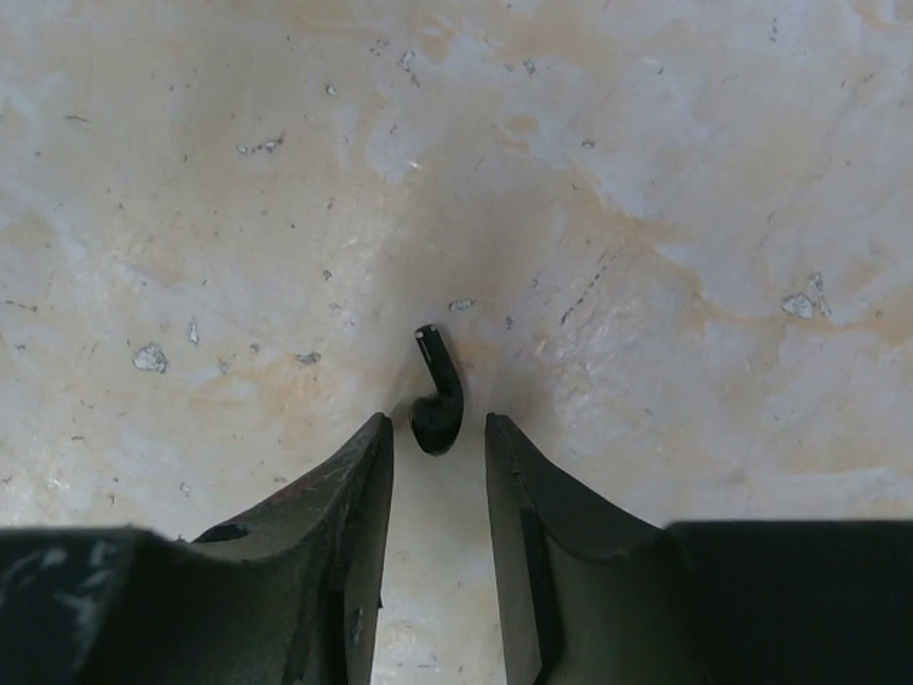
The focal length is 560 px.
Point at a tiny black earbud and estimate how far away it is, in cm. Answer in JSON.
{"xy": [435, 420], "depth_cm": 15.0}
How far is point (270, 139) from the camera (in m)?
0.13
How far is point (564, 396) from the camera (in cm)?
14.9
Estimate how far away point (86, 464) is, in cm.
15.9
